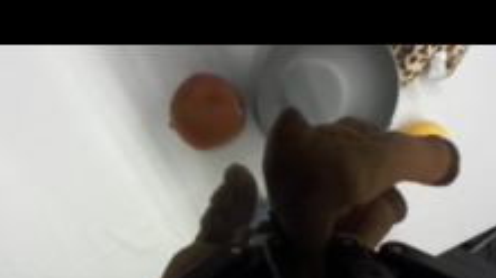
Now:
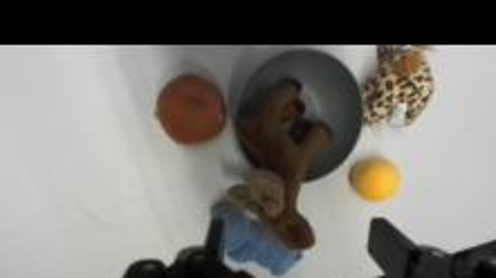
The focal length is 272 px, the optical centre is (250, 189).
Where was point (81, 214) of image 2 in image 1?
[116, 242]
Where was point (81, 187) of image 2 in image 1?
[111, 215]
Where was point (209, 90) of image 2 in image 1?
[223, 85]
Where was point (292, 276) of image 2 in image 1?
hidden
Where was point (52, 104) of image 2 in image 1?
[66, 136]
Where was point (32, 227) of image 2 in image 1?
[71, 265]
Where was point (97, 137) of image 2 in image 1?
[116, 161]
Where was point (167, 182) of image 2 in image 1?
[195, 194]
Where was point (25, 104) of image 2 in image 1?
[41, 141]
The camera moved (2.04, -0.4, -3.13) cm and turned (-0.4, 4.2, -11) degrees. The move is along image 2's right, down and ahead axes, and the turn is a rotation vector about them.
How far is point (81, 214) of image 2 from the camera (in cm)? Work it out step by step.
Same point in image 1: (116, 242)
Lens distortion: small
With the camera's turn undone = (116, 242) rotated by (0.4, -4.2, 11) degrees = (83, 213)
Shift in x = 83 - 81 = 2 px, too small to triangulate
Depth by eye: about 42.9 cm
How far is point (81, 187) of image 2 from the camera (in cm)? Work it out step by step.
Same point in image 1: (111, 215)
Lens distortion: small
With the camera's turn undone = (111, 215) rotated by (0.4, -4.2, 11) degrees = (83, 184)
Shift in y = 184 - 187 = -3 px, too small to triangulate
Depth by eye: about 41.6 cm
